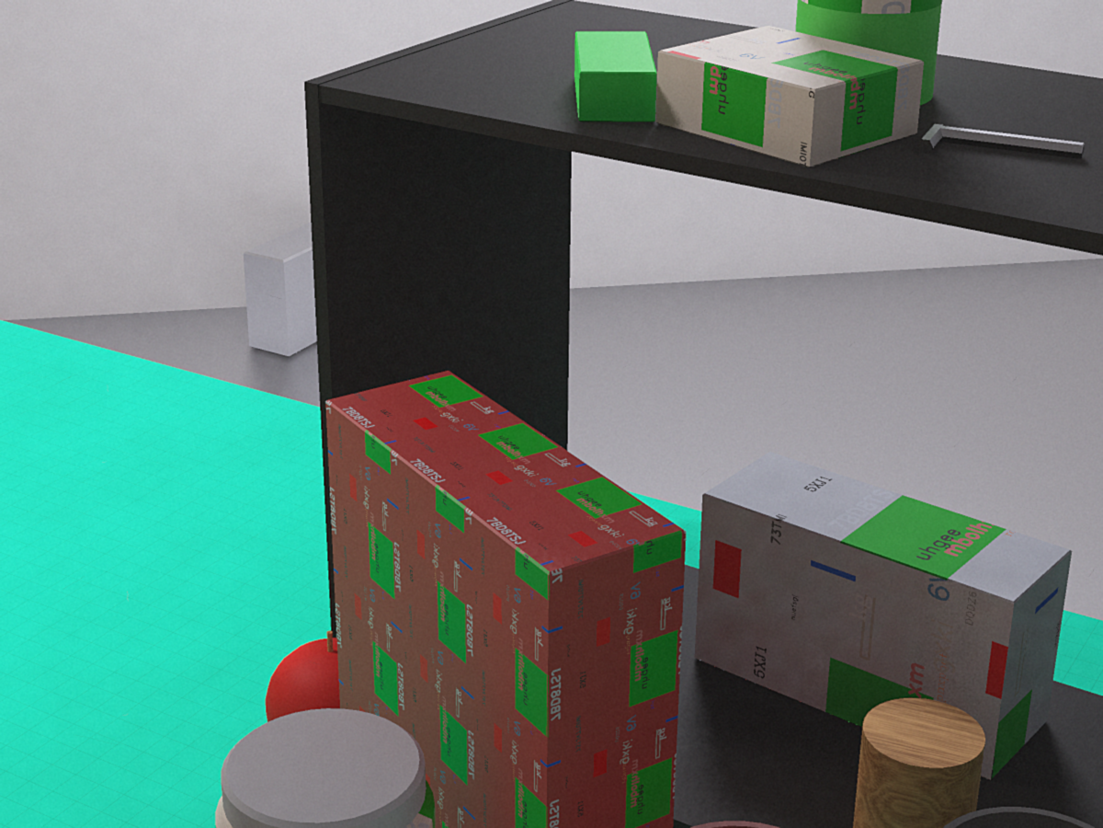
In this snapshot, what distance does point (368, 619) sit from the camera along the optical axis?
2.489 feet

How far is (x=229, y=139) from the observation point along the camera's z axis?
144.34 inches

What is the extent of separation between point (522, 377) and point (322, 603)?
0.547ft

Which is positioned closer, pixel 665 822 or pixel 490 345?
pixel 665 822

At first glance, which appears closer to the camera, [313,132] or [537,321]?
[313,132]

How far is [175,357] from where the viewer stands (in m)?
3.574

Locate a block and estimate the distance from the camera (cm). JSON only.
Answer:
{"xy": [615, 77], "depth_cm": 73.2}

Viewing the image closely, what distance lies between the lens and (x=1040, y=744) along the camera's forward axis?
881mm

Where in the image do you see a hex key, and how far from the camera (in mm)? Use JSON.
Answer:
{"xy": [999, 142], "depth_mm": 709}

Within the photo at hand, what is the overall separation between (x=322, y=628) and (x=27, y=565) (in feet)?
0.615

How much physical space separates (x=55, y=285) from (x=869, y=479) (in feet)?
5.596

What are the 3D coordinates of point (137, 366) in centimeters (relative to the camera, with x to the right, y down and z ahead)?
(-29.4, -3.4, 130.2)

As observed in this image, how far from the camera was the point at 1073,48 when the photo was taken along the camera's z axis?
3906mm

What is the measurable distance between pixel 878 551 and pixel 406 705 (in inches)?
9.61

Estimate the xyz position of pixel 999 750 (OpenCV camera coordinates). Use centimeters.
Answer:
(20.8, 15.6, 85.3)

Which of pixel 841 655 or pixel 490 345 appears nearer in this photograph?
pixel 841 655

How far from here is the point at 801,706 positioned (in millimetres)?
909

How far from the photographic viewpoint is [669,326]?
3743 mm

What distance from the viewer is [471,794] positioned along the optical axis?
27.99 inches
